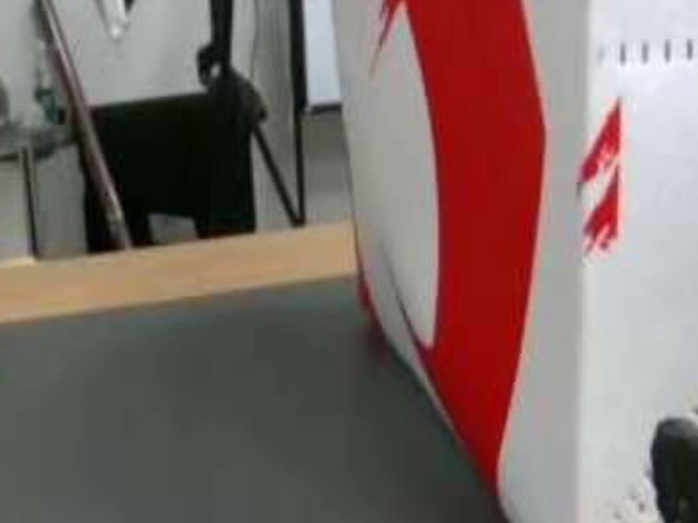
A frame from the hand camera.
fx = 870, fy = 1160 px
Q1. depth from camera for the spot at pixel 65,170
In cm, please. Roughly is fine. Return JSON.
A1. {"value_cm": 238}

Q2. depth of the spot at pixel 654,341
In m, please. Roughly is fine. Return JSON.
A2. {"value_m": 0.21}

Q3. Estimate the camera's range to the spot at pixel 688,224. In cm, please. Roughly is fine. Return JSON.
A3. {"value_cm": 21}

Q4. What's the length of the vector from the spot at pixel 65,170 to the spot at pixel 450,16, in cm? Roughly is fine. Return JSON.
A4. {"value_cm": 230}

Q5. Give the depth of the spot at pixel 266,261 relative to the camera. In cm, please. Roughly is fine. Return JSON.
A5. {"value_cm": 69}

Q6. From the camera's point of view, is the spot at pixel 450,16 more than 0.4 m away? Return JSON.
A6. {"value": false}

